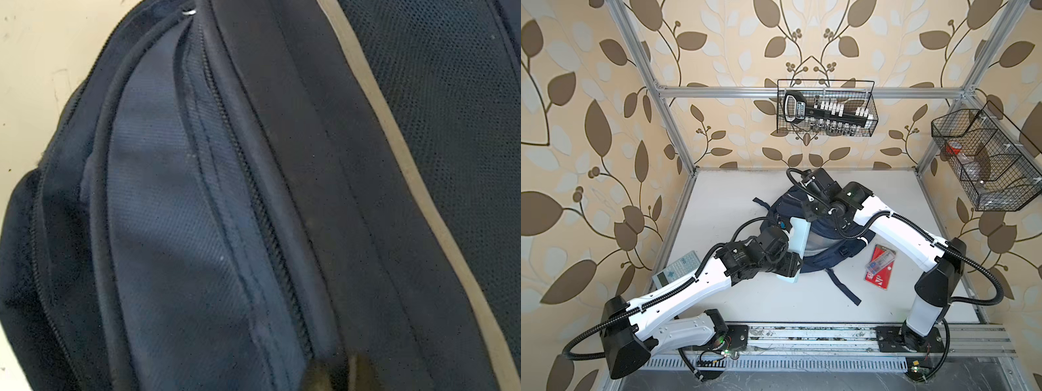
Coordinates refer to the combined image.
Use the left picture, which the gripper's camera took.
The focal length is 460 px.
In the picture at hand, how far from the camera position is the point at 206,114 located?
0.429 ft

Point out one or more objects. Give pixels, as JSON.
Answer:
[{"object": "student bag", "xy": [414, 165]}]

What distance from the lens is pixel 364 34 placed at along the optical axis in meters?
0.165

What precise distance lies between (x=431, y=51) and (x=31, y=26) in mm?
312

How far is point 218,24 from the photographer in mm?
125

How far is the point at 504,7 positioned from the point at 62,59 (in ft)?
1.026

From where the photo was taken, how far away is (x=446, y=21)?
7.38 inches

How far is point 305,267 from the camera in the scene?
0.354 feet

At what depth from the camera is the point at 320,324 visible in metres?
0.104

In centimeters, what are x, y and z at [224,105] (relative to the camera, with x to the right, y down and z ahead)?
(-0.9, -2.3, 12.4)

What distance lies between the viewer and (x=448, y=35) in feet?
0.614

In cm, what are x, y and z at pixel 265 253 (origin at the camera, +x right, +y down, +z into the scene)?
(0.2, 1.3, 12.1)

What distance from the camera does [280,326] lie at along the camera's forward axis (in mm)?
122
